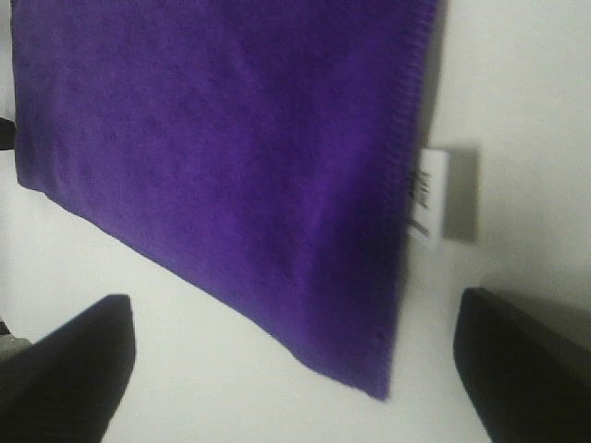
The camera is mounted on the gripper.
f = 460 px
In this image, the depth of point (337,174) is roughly 12.7 cm.
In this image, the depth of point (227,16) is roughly 14.3 cm.
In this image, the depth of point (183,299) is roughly 18.9 cm.
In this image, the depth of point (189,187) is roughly 17.2 cm.
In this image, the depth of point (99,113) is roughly 20.4 cm.
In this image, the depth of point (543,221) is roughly 9.8 cm.
